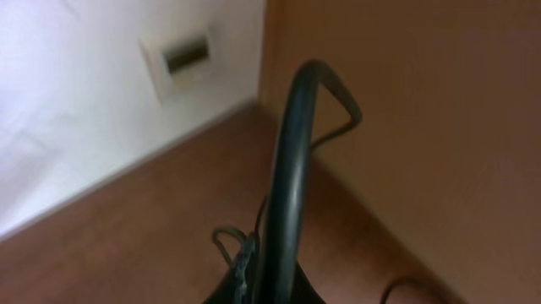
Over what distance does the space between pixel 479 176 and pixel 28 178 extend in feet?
2.217

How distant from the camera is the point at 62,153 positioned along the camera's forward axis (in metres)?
0.434

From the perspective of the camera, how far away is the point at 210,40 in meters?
0.475

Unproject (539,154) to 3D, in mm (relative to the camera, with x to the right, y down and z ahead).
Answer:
(313, 4, 314)

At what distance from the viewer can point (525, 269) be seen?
0.397 metres

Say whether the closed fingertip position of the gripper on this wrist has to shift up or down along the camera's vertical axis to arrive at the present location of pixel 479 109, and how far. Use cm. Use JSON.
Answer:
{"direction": "up", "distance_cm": 8.7}

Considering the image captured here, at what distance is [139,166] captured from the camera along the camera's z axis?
1.918 ft

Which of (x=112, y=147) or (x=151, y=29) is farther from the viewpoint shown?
(x=112, y=147)

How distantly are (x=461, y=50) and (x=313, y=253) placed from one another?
42.2cm

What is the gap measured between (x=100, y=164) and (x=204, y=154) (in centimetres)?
22.1

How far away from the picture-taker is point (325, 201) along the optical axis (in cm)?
62.2

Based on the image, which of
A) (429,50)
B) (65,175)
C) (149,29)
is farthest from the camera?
(65,175)

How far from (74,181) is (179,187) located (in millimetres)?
192

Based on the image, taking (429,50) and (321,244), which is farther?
(321,244)

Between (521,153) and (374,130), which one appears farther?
(374,130)

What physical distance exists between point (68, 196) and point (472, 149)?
67.3 centimetres

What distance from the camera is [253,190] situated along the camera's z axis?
617 mm

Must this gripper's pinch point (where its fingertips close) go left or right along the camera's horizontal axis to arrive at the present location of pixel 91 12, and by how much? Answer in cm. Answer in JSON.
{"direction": "left", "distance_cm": 21.5}

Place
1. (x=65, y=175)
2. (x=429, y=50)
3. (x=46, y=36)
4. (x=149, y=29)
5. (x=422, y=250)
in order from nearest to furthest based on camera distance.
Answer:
(x=46, y=36) → (x=429, y=50) → (x=149, y=29) → (x=65, y=175) → (x=422, y=250)

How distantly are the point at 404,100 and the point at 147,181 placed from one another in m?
0.527

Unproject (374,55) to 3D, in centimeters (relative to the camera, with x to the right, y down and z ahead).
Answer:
(16.2, -14.7, 41.9)

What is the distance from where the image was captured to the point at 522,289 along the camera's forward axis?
1.359 feet

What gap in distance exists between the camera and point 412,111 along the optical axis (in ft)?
1.362

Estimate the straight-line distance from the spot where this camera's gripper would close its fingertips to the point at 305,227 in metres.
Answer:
0.508

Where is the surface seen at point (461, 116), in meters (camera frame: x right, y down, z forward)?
(0.259, -0.045, 0.363)

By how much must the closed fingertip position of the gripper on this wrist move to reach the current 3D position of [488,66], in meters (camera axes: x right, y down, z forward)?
(0.254, -0.133, 0.219)

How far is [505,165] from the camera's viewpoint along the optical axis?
1.145 feet
